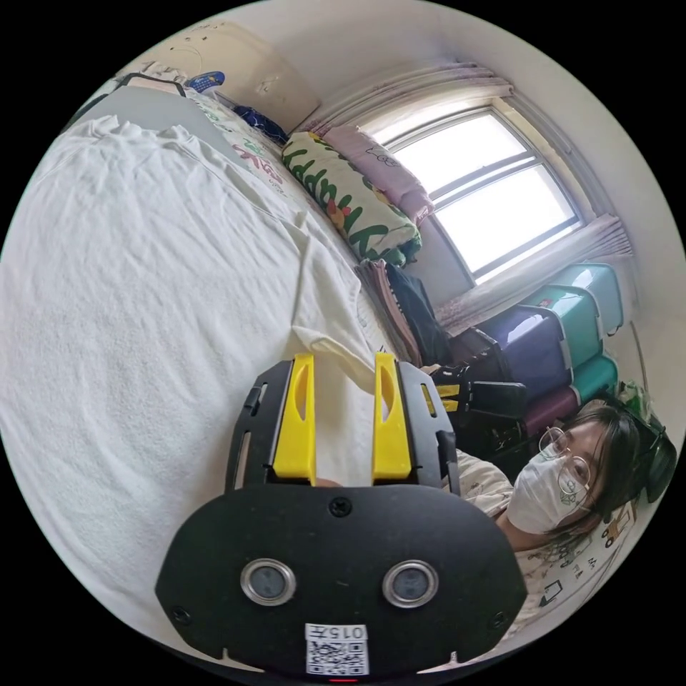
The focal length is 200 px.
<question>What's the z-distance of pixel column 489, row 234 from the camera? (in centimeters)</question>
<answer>Pixel column 489, row 234 lies at roughly 159.7 centimeters from the camera.</answer>
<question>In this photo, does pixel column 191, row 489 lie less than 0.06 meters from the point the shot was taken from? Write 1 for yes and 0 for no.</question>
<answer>0</answer>
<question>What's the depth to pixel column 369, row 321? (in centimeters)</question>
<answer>Looking through the camera, pixel column 369, row 321 is about 69.0 centimeters away.</answer>
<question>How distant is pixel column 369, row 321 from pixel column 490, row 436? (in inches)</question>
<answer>From pixel column 490, row 436 to pixel column 369, row 321 it is 47.5 inches.</answer>
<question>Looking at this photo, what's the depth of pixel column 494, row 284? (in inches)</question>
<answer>The distance between the lens and pixel column 494, row 284 is 53.6 inches.</answer>
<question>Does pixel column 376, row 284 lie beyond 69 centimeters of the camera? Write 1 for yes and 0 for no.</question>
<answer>1</answer>
